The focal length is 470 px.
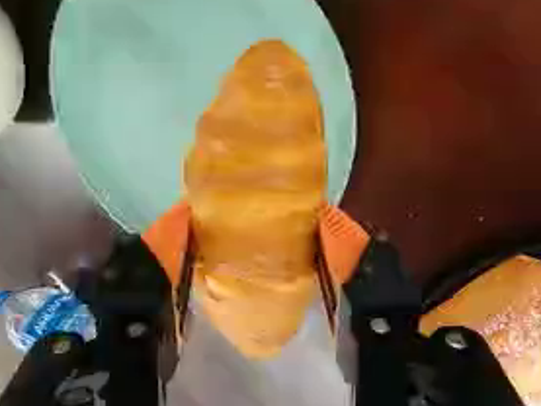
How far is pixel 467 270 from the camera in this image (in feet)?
1.002

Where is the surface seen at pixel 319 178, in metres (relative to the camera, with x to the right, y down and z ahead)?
(0.017, -0.009, 0.168)

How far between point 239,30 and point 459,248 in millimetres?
205

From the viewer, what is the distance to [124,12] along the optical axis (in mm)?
326

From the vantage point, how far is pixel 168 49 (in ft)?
1.082

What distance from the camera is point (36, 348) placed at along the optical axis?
125 mm

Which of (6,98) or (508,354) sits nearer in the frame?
(508,354)

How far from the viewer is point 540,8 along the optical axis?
23.8 centimetres

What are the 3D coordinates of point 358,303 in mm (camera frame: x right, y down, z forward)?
(25, 28, 138)

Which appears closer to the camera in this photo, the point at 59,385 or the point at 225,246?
the point at 59,385

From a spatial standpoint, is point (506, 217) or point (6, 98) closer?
point (506, 217)

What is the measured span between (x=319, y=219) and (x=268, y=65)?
2.31 inches

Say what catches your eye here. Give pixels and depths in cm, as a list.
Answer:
- green plate (122, 73): 35.2 cm
- croissant (258, 176): 16.3 cm

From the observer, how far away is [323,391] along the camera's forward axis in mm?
416

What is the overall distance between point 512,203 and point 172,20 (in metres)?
0.254

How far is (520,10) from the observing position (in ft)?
0.795

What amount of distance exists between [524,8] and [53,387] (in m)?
0.269

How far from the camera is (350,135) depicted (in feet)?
0.952
